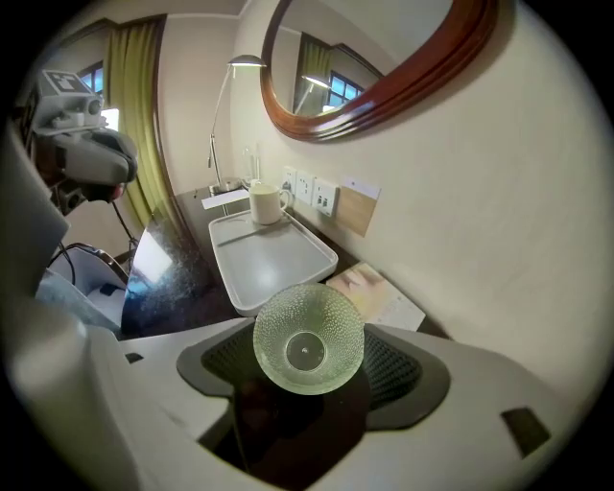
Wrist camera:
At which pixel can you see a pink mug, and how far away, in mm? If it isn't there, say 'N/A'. N/A
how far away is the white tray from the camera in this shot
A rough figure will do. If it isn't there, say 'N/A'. 317 millimetres
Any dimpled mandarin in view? no
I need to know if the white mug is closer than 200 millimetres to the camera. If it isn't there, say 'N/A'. no
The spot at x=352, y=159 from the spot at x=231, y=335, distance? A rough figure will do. 360 millimetres
